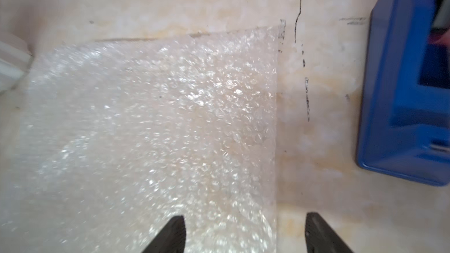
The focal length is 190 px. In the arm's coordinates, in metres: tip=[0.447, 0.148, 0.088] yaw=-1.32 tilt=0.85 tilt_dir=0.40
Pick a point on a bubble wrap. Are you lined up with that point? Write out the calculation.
Bubble wrap: at (147, 137)
Spot straight below the gripper: (258, 219)
Error right in the image ≈ -0.114 m
Error up in the image ≈ 0.071 m
Image right, in the arm's axes = (cos(yaw), sin(yaw)) = (cos(-1.32), sin(-1.32)) = (0.248, -0.969)
Image up, in the arm's axes = (-sin(yaw), cos(yaw)) = (0.969, 0.248)
Move = error right × image right + error up × image up = -0.114 × (0.248, -0.969) + 0.071 × (0.969, 0.248) = (0.041, 0.128) m
Target = tip + move = (0.447, 0.148) + (0.041, 0.128) = (0.488, 0.276) m
Distance to move = √(0.041² + 0.128²) = 0.134 m
Lined up (within 0.02 m)? 0.134 ≥ 0.02, so no
